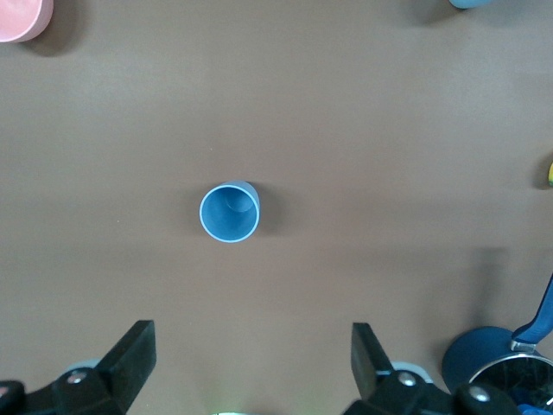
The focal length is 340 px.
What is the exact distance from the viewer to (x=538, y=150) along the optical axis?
0.511 metres

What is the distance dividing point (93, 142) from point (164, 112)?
4.97 inches

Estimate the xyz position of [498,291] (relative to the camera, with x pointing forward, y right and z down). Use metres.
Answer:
(0.570, 0.379, 0.143)

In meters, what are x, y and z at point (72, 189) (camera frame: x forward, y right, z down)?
(0.547, -0.341, -0.031)

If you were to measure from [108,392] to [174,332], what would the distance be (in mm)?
545

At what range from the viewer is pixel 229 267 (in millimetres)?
573

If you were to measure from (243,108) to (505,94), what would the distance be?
39.3cm

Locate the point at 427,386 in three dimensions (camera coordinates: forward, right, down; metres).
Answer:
(0.101, 0.045, 0.054)

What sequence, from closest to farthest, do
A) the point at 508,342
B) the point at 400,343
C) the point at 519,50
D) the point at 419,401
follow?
the point at 419,401, the point at 519,50, the point at 508,342, the point at 400,343

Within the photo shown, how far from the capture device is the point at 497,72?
486 mm

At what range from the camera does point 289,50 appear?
1.595 feet

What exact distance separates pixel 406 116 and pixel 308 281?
1.012 ft

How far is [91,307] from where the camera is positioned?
60.0cm

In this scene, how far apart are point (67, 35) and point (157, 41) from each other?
5.28 inches

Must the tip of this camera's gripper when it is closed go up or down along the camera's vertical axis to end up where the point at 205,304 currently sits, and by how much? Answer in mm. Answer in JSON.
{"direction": "down", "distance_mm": 110}

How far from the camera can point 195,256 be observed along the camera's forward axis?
570mm

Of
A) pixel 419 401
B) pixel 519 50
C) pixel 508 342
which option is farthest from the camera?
pixel 508 342

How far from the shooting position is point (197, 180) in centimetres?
53.7

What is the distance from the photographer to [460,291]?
572mm

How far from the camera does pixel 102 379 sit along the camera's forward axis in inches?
4.32

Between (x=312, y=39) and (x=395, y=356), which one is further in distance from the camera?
(x=395, y=356)

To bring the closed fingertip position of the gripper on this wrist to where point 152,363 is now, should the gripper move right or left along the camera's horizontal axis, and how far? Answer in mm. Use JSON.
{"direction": "left", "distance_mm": 45}

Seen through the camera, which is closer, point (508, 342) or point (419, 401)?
point (419, 401)

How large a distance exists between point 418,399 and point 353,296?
1.648 feet

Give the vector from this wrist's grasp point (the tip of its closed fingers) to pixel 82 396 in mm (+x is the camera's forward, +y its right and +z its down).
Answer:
(-67, -46, -5)

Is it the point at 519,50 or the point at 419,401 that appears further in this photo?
the point at 519,50

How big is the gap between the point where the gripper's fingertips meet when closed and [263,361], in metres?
0.506
